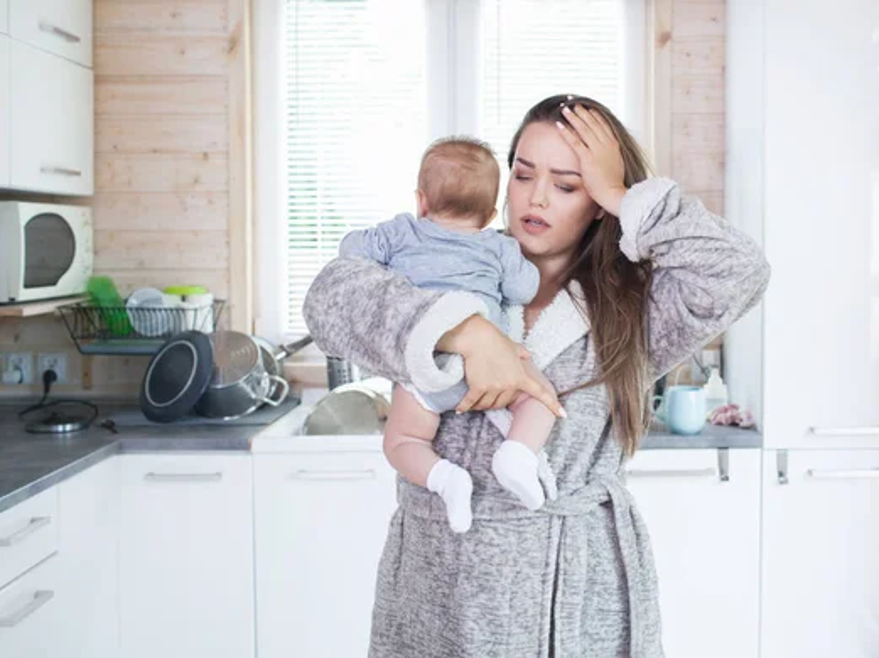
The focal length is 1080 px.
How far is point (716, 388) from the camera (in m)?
3.03
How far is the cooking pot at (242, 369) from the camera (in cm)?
291.6
